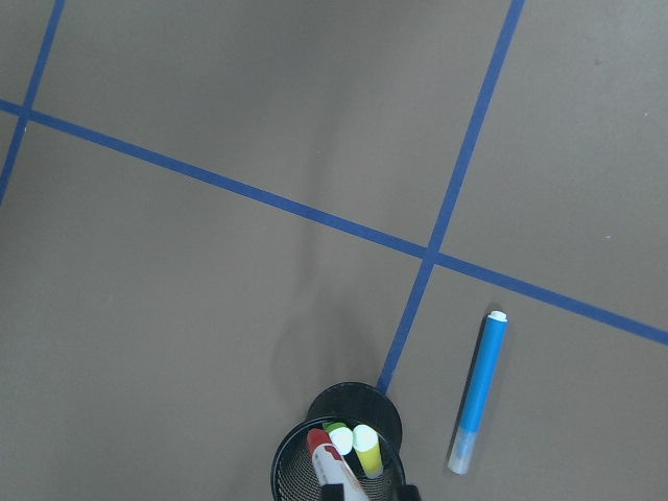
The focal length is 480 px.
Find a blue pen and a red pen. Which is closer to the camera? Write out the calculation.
Blue pen: at (477, 396), depth ≈ 38.5 cm
Red pen: at (331, 459), depth ≈ 22.4 cm
Compare the depths: 22.4 < 38.5
Closer: red pen
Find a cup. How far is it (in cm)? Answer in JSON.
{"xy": [291, 471], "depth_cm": 34.2}
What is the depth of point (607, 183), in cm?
38.1
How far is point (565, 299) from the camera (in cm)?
38.6
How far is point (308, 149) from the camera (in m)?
0.415
